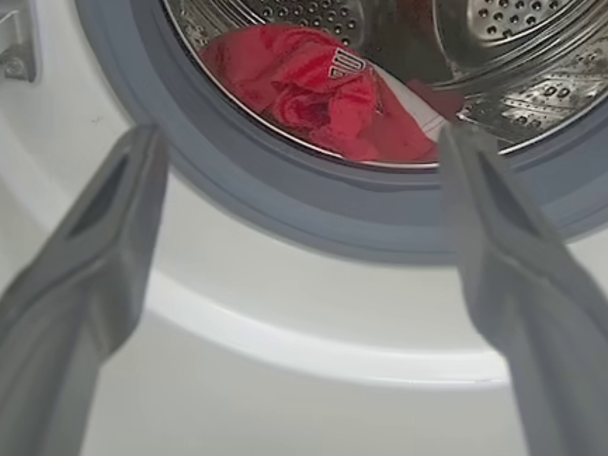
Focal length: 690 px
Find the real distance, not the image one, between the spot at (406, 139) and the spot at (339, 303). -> 14.1cm
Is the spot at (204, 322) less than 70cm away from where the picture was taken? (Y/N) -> Y
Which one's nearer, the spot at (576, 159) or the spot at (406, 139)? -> The spot at (576, 159)
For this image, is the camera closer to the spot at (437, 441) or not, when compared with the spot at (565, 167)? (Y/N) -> N
